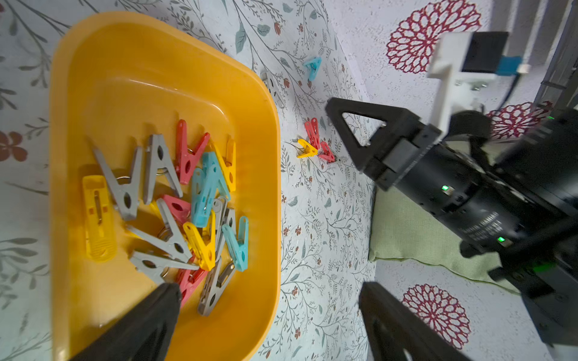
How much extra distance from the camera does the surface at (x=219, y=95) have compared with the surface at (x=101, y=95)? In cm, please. 5.9 centimetres
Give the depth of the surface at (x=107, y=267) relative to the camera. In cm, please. 15.3 centimetres
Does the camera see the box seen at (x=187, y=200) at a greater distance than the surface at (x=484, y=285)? No
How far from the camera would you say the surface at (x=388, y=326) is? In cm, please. 8.0 centimetres
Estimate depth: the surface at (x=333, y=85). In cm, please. 45.8 centimetres
